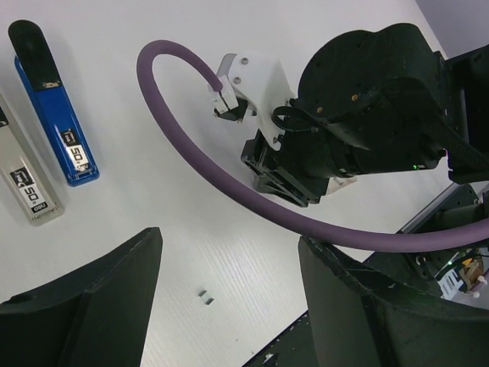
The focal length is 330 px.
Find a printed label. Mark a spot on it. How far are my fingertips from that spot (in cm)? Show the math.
Where the fingertips would meet: pixel (228, 239), depth ≈ 14.9 cm
Printed label: pixel (21, 176), depth ≈ 28.4 cm
Ahead = object depth - fingertip depth = 28.4 - 14.9 = 13.5 cm
Right of the fingertips ≈ -17.8 cm
Down from the fingertips ≈ -3.6 cm
Total distance = sqrt(ahead^2 + right^2 + down^2) = sqrt(13.5^2 + (-17.8)^2 + (-3.6)^2) = 22.6 cm
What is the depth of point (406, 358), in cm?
5.9
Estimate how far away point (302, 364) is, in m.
0.384
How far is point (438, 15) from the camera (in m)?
0.636
